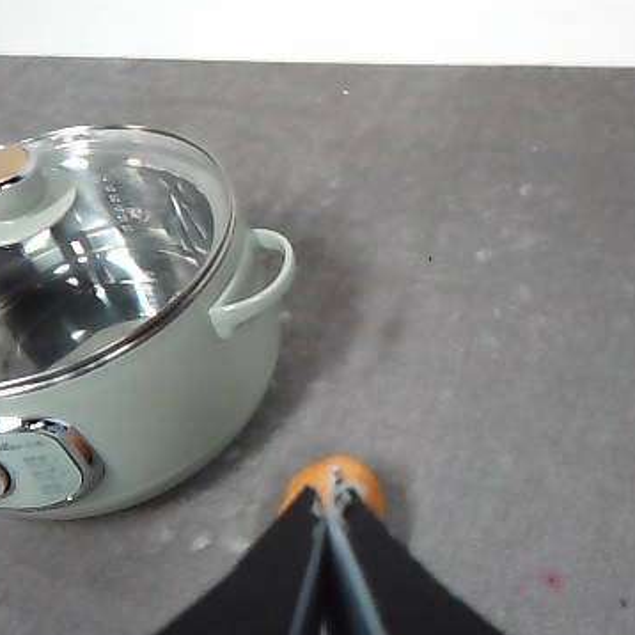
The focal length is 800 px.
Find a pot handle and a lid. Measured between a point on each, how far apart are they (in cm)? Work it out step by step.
Pot handle: pixel (233, 314), depth ≈ 43.9 cm
Lid: pixel (50, 252), depth ≈ 56.6 cm
Difference across the image ≈ 15.3 cm
Depth difference = 56.6 - 43.9 = 12.7 cm
Distance = √(difference across the image² + depth difference²) = √(15.3² + 12.7²) = 19.9 cm
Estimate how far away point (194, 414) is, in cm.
46.0
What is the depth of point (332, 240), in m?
0.647
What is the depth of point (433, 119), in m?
0.738
